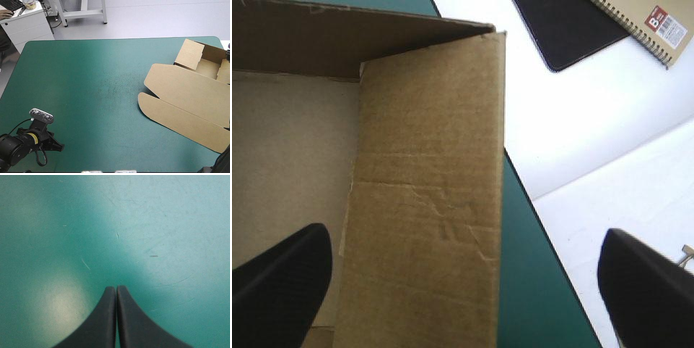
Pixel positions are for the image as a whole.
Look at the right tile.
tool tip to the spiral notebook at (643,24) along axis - 364 mm
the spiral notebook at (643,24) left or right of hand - right
